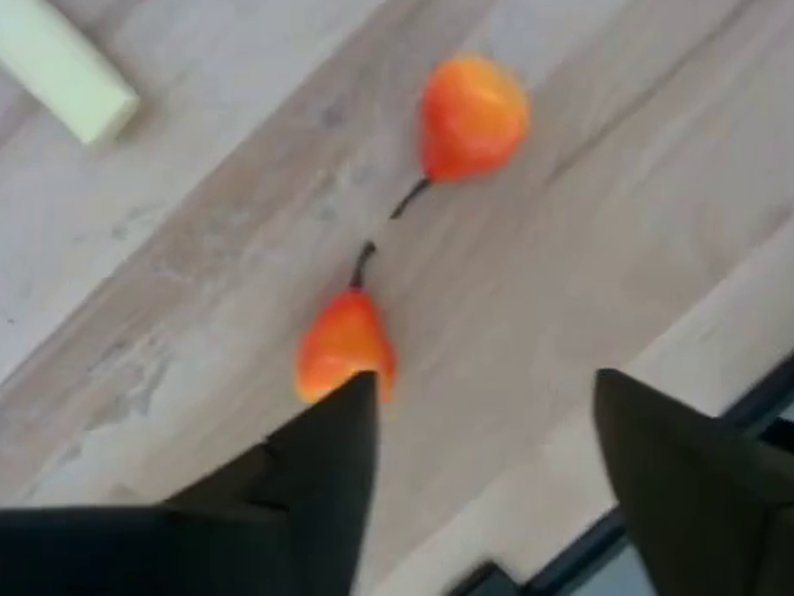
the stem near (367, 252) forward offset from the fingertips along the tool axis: 2.7 inches
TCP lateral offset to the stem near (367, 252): left by 1.2 inches
